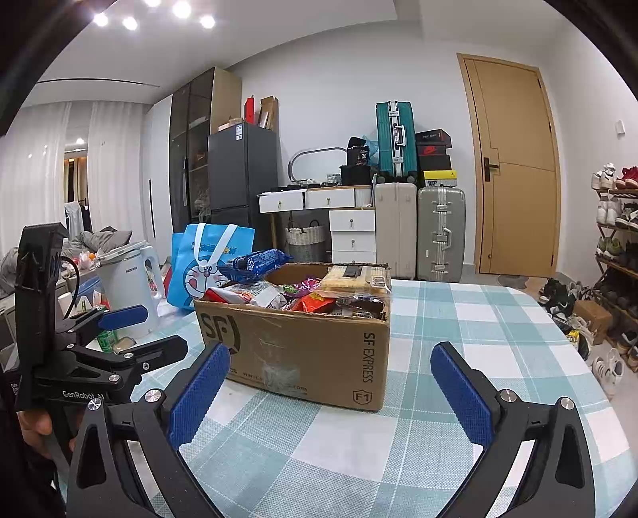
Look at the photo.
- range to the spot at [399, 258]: 1.92 m
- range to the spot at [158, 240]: 2.60 m
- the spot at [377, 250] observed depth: 1.97 m
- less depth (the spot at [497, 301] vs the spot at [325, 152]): the spot at [497, 301]
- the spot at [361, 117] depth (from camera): 2.00 m
